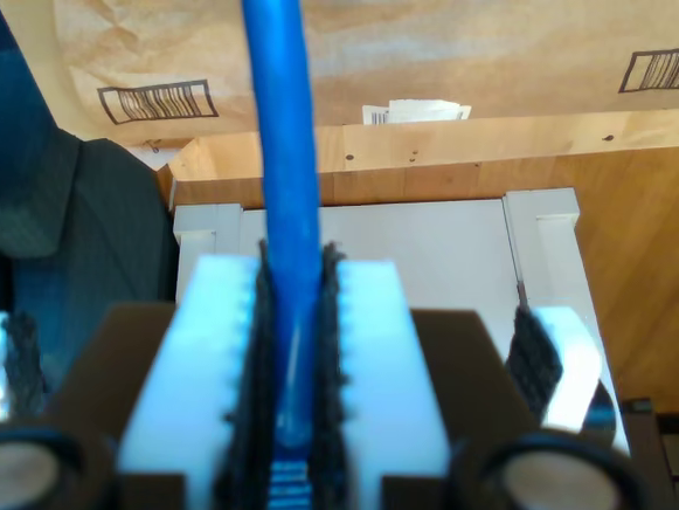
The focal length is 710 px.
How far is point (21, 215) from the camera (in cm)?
102.7
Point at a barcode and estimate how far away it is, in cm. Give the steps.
Position in the image: (184, 100)
Edges: (103, 106), (210, 97)
Size in pixels = √((210 - 103)² + (106 - 97)²) = 107 px
Actual size ≈ 7.3 cm
Depth = focal length × actual size / size in pixels = 710 × 7.3 / 107 = 48.4 cm
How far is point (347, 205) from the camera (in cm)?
210.7
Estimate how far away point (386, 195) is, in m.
2.13
